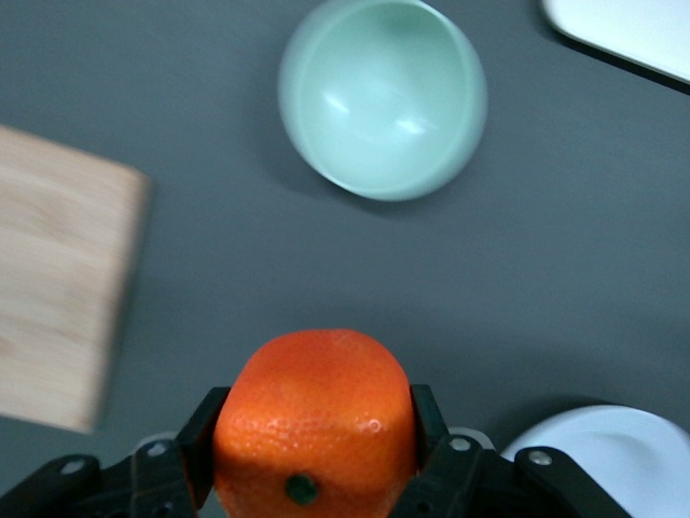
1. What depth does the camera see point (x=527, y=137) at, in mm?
354
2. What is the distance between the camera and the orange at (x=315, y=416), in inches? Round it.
5
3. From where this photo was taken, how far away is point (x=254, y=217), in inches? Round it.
14
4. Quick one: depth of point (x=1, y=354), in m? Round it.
0.35
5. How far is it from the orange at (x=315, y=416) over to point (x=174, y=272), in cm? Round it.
28
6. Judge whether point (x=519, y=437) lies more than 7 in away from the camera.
yes
